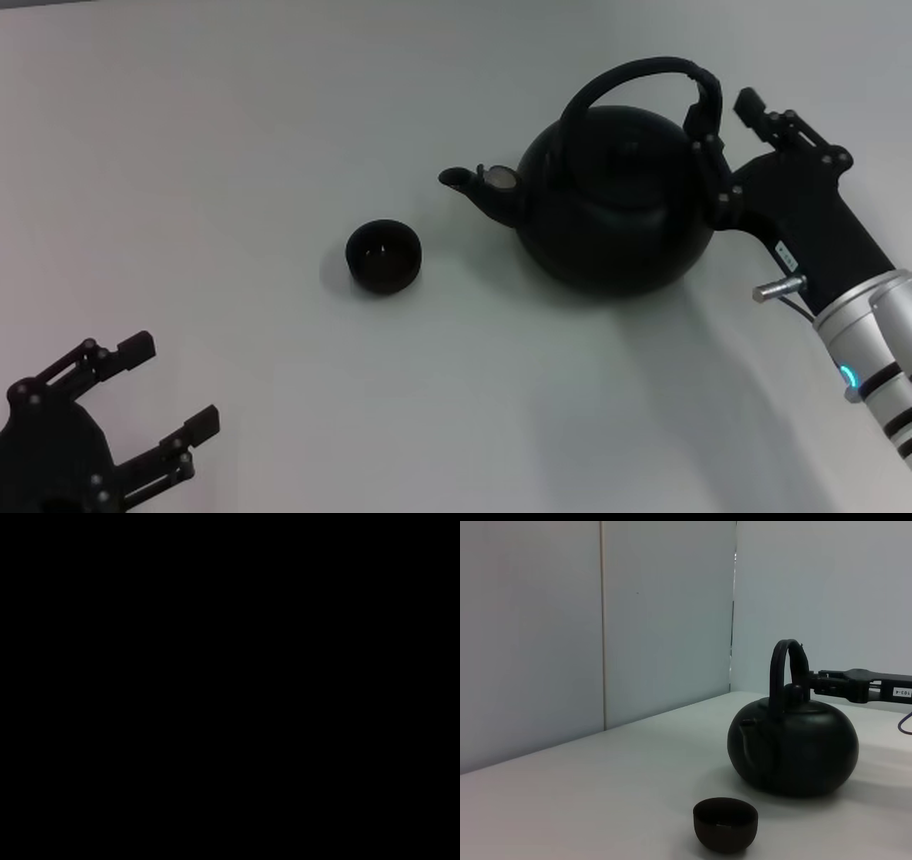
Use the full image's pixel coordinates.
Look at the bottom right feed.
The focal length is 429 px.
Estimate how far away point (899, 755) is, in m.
0.565
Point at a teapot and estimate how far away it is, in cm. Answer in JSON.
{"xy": [792, 747], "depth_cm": 40.1}
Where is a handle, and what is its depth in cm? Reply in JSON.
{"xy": [781, 662], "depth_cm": 42.1}
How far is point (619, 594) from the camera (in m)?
0.649
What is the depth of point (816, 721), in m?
0.411
